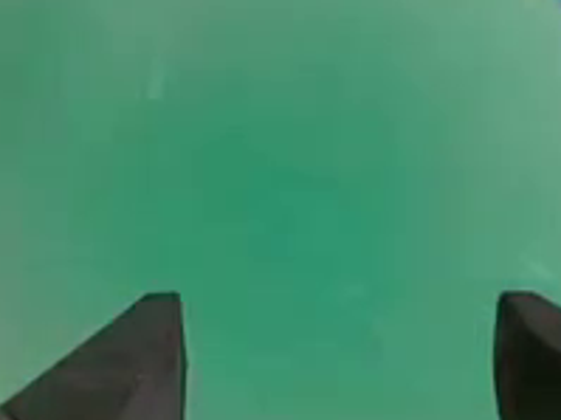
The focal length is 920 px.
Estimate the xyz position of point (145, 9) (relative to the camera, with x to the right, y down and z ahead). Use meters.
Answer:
(-0.042, -0.062, 0.278)

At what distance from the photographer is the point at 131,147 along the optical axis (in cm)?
25.7

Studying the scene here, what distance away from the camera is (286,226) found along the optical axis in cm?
27.2

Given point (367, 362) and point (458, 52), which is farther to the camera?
point (458, 52)

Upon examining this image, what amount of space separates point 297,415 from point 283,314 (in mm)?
29

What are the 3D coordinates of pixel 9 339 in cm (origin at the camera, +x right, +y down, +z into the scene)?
(-6.6, 3.2, 22.0)

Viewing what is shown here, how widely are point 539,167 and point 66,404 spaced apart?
0.28 metres

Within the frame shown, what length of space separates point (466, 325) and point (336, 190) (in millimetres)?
59

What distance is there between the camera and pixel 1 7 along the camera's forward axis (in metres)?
0.26

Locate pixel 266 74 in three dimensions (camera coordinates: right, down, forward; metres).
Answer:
(-0.005, -0.043, 0.291)

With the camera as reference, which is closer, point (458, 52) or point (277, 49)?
point (277, 49)

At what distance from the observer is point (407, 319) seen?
28.0 cm

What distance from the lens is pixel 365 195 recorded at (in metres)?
0.29

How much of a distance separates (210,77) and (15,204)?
0.08 meters

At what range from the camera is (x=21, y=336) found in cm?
22.2

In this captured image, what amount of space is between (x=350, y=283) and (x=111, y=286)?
0.07 metres

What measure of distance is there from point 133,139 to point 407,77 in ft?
0.36

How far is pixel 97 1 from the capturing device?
27.1cm

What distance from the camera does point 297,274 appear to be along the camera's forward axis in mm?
267

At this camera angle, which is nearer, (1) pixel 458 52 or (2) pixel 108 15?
(2) pixel 108 15

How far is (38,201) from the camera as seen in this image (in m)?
0.24
